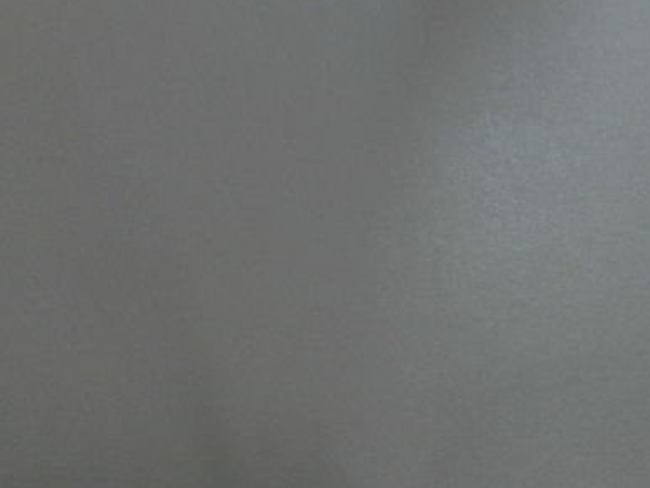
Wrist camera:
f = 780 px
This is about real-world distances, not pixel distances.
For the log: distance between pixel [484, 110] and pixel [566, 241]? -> 0.057 metres
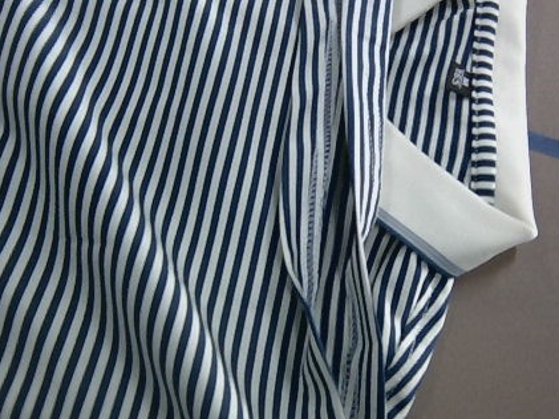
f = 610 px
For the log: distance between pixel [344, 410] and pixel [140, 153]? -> 0.133 metres
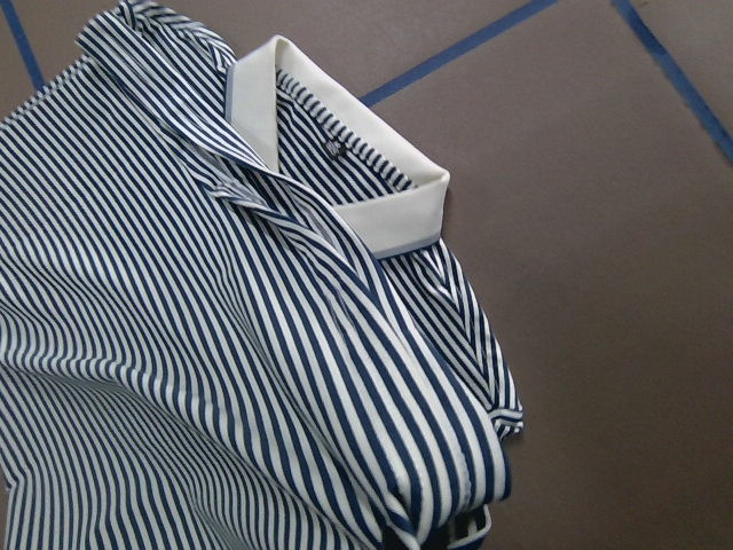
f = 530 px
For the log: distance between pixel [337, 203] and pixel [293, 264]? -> 0.066 metres
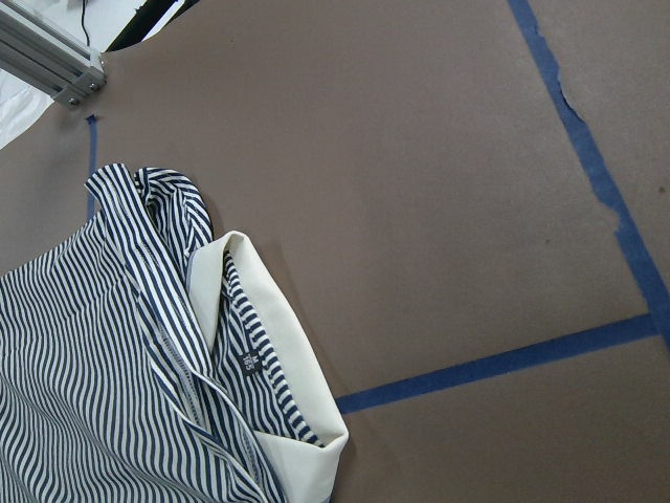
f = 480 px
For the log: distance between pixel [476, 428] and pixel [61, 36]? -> 0.499 metres
